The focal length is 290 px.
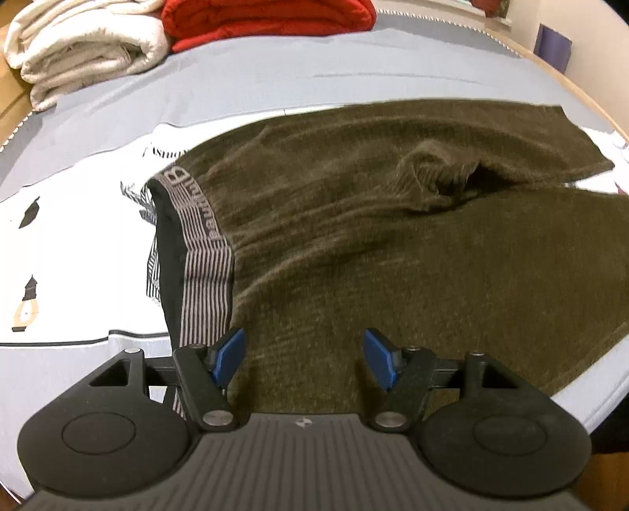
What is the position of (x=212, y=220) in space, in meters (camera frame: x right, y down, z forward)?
(-0.088, -0.041, 0.265)

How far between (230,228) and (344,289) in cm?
11.6

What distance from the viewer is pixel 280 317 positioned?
0.22 metres

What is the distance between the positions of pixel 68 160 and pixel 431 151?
1.946 feet

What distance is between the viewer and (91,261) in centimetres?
26.8

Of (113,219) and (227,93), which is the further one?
(227,93)

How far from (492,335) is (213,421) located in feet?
0.78

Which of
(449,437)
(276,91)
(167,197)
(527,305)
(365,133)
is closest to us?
(449,437)

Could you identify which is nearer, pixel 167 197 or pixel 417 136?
pixel 167 197

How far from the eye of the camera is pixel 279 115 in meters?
0.41

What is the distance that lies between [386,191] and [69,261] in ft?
1.23

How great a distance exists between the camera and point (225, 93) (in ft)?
1.50

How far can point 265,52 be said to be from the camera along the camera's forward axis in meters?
0.56

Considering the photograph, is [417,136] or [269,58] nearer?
[417,136]

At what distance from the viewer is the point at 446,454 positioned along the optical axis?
0.05 m

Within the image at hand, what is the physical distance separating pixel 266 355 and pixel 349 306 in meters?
0.07

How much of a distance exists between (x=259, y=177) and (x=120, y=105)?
0.47 m

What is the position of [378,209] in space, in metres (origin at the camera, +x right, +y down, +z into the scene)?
(0.068, -0.051, 0.263)

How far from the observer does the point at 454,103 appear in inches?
16.96

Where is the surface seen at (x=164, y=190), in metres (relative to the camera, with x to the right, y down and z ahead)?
(-0.148, -0.077, 0.276)

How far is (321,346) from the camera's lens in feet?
0.69

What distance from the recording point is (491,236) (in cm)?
26.2

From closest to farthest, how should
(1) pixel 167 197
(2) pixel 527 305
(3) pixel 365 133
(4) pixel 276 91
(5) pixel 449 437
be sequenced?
(5) pixel 449 437 → (2) pixel 527 305 → (1) pixel 167 197 → (3) pixel 365 133 → (4) pixel 276 91
